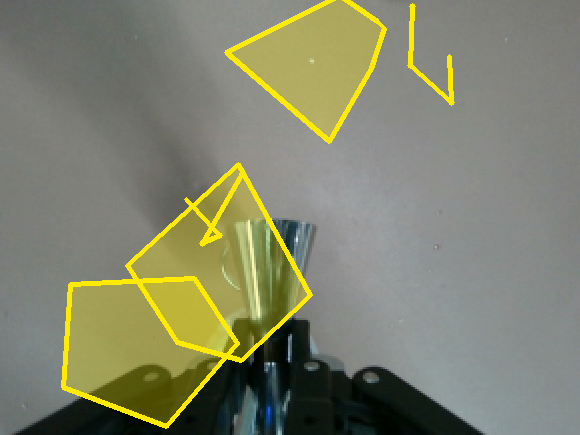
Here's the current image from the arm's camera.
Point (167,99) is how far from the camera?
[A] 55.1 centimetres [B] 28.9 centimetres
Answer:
B
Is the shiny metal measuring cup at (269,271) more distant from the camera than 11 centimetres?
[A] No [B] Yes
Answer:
B
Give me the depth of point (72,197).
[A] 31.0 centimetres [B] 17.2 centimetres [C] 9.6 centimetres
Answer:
A
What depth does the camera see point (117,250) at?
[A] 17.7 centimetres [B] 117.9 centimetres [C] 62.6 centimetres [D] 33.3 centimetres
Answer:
D
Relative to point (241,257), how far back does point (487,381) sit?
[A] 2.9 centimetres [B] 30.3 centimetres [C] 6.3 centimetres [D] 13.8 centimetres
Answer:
B
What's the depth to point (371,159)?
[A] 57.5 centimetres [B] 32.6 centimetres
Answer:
B
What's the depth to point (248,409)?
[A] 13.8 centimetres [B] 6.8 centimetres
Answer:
A
